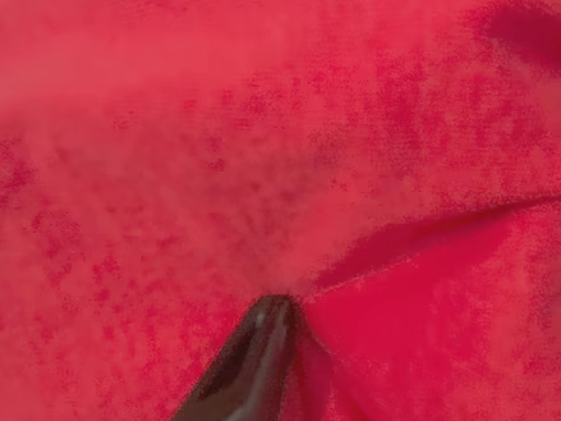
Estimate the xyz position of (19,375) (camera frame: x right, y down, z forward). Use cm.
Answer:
(-4.5, 2.9, 11.7)

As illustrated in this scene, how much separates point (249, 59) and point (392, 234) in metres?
0.029

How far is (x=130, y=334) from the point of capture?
0.108 m

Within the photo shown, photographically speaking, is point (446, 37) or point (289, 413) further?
point (289, 413)

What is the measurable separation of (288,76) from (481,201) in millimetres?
28

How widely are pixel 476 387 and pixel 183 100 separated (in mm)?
52

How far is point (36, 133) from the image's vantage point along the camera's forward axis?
97mm

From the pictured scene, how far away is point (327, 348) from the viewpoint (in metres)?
0.093

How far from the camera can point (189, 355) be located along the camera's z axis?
0.103 metres

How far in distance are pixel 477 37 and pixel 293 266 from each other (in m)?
0.041

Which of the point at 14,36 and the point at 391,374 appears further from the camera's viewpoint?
the point at 14,36

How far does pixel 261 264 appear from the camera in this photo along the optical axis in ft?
0.313

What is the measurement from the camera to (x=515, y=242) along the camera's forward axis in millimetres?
73

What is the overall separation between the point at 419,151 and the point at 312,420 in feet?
0.147

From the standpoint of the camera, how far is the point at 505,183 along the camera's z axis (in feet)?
0.238

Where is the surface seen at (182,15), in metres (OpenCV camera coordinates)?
(-0.013, -0.026, 0.092)

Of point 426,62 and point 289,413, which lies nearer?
point 426,62

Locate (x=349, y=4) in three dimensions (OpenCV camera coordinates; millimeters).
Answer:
(9, -25, 79)

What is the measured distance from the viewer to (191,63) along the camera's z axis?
0.288 ft

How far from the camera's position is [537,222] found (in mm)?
72

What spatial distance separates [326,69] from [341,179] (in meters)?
0.014
